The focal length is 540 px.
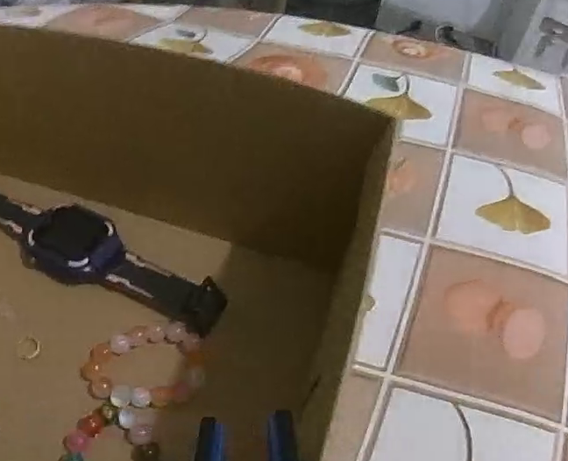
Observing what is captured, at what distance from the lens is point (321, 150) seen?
0.807ft

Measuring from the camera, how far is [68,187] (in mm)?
310

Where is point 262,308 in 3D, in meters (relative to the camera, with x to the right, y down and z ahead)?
(-0.011, 0.040, 0.279)

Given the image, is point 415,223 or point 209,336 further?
point 415,223

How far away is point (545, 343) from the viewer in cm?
27.0

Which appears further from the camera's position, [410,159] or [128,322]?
[410,159]

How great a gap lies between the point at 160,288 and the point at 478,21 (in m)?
1.75

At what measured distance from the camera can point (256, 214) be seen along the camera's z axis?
0.28 m

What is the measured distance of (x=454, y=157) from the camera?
1.255ft

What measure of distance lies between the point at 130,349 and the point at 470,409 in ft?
0.56

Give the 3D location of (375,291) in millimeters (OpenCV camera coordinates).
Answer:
(51, 33, 298)

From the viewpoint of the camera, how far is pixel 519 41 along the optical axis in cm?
147.4

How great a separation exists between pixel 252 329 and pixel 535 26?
1.51 meters

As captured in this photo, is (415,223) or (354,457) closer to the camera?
(354,457)

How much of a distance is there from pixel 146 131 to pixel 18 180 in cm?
11.2

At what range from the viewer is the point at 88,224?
0.924 ft

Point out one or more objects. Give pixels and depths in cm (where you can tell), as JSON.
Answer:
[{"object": "open cardboard box", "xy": [159, 108], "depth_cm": 25.6}, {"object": "gold ring", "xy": [27, 347]}, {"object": "multicoloured bead bracelet", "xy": [95, 457]}, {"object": "table", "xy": [500, 283], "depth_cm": 30.0}, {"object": "pink-orange bead bracelet", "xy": [150, 367]}, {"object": "purple smartwatch", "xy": [77, 248], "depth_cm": 26.9}]

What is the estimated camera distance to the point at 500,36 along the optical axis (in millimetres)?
1633
